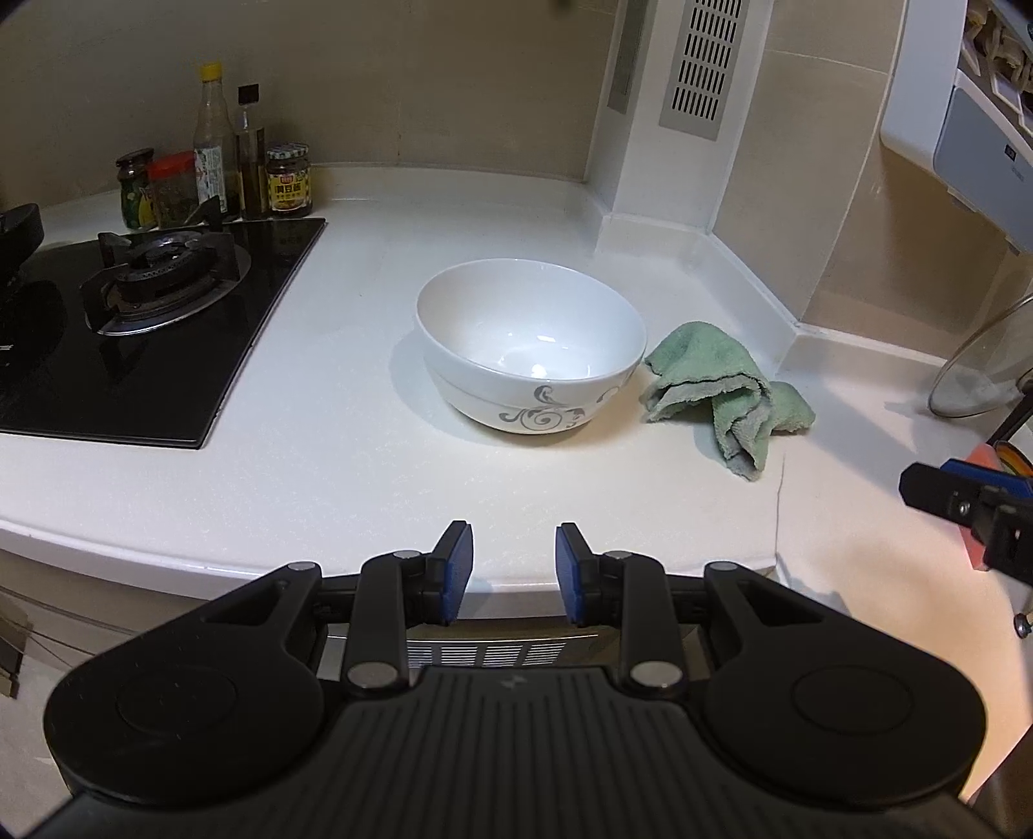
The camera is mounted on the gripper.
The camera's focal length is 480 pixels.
To look directly at the crumpled green cloth at (727, 391), should a person sharing the camera's viewpoint turn right or left?
Options: right | left
Answer: right
Should the camera swing left or right to carry the crumpled green cloth at (727, 391) away from the centre of the view?
Options: left | right
Answer: left
